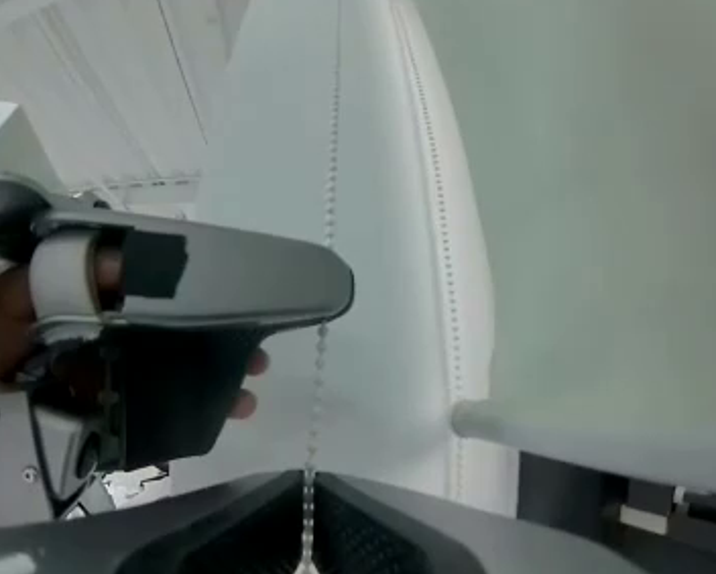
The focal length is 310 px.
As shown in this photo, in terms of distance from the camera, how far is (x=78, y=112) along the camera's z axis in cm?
154.0

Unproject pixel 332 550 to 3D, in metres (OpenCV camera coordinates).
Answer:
(-0.006, 0.087, 0.080)

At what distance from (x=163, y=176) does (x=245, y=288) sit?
3067 millimetres

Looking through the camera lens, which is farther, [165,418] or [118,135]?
[118,135]

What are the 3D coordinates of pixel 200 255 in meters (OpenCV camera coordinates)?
(-0.043, -0.010, 0.078)

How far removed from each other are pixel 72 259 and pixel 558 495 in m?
0.265

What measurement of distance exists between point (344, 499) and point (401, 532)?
0.074ft

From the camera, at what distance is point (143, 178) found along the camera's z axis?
2.382 metres

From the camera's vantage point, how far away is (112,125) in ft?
5.719

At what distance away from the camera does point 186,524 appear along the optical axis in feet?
0.167

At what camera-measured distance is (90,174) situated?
2.146m

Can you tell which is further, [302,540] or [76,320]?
[302,540]

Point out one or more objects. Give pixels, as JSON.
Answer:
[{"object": "bottom bar", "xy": [712, 424]}]

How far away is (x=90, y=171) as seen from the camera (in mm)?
2125

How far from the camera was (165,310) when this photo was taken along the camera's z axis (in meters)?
0.070

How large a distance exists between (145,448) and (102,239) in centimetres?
7.5

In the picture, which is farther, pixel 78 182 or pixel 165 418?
pixel 78 182

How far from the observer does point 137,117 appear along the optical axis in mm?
1744
